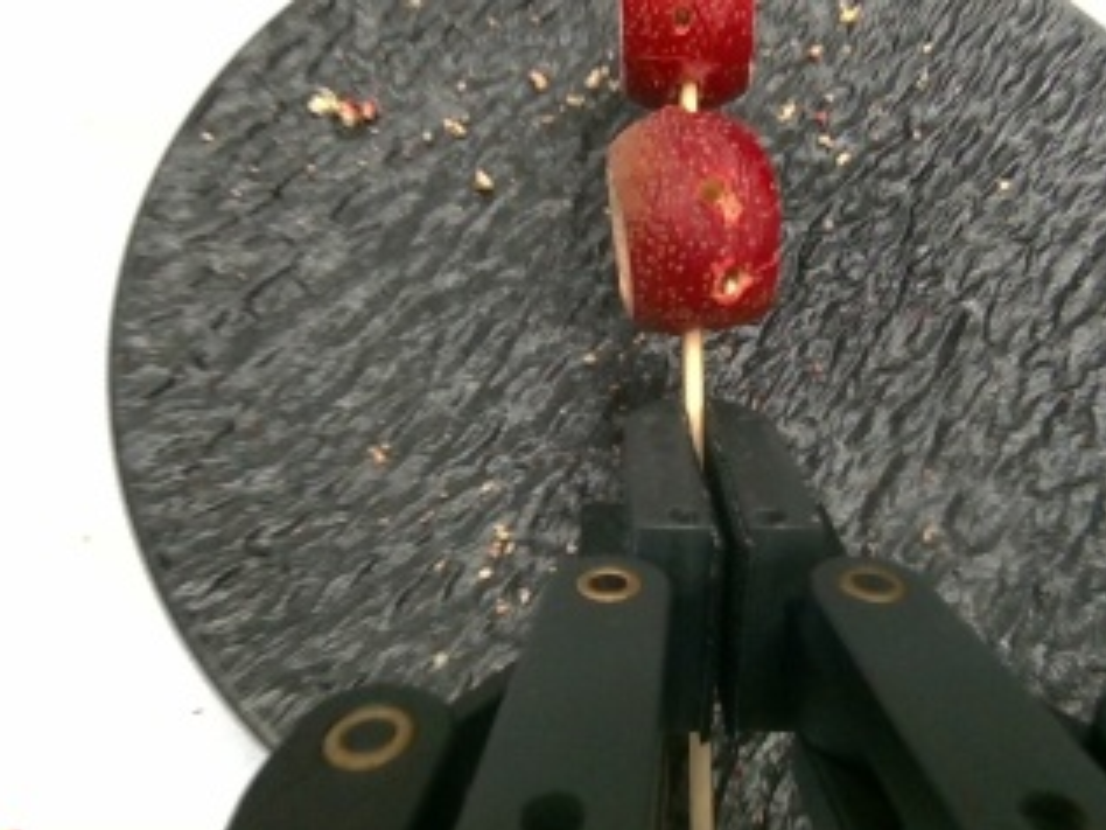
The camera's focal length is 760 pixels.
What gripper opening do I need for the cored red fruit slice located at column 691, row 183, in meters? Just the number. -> 0.020
